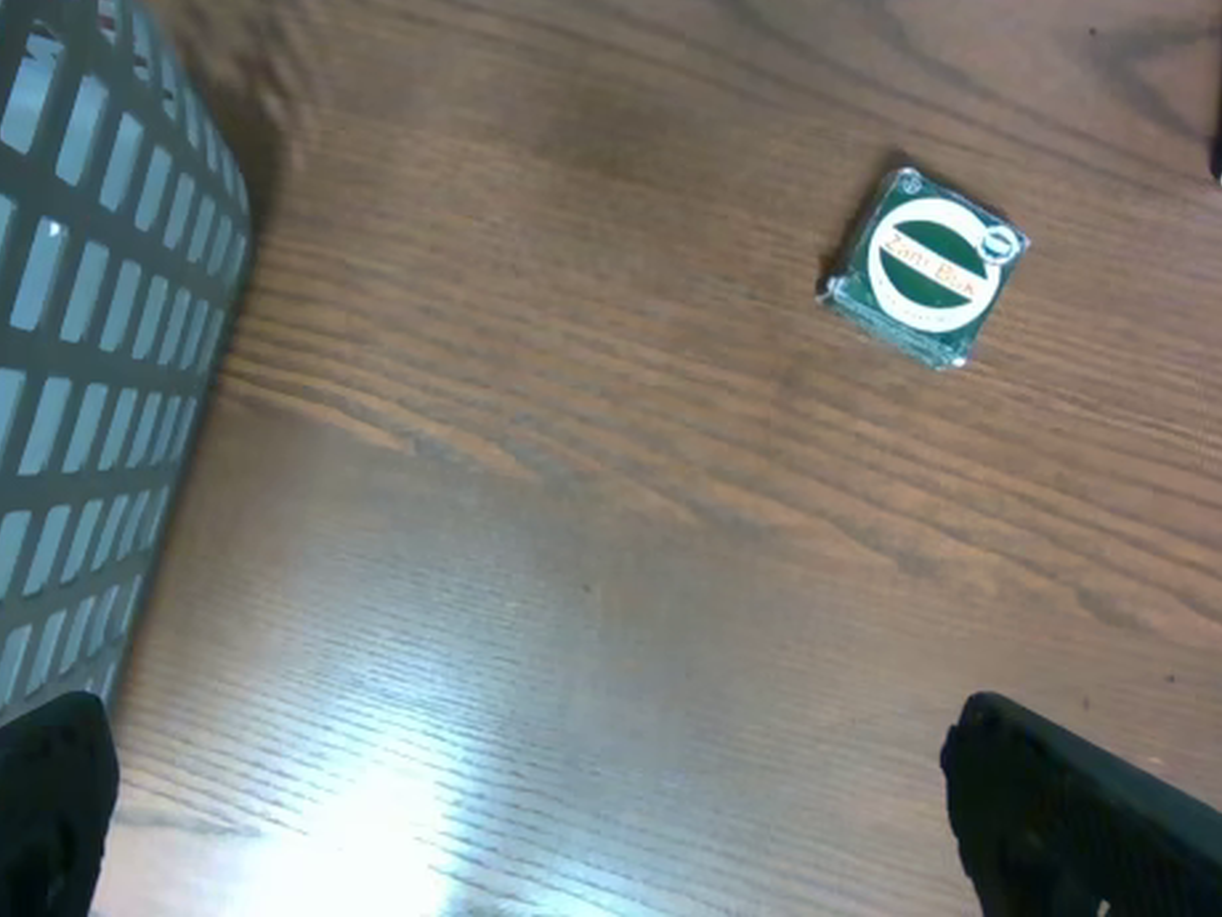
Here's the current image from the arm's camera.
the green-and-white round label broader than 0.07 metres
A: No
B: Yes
A

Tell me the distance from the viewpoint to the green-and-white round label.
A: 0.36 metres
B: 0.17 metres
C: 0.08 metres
A

